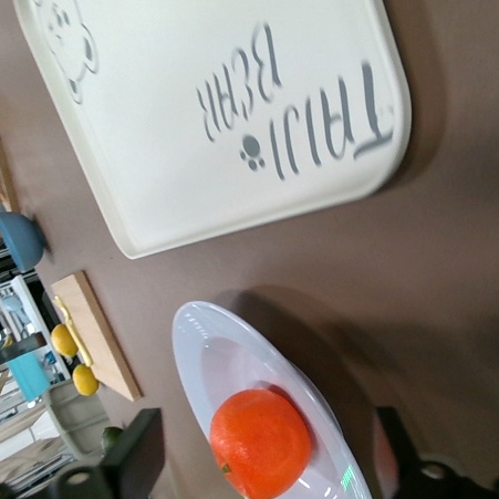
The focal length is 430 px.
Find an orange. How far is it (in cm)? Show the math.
Pixel: (261, 439)
Edge pixels: (222, 404), (297, 480)
Apparent span = sqrt((297 - 222)^2 + (480 - 404)^2) = 107 px
Actual span ≈ 7.4 cm
Distance from the camera = focal length * actual span / apparent span = 430 * 7.4 / 107 = 29.7 cm
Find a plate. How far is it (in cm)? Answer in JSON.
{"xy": [224, 356], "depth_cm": 33.4}
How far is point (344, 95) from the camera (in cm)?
17.1
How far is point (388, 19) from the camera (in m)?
0.149
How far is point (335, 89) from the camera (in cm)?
17.3
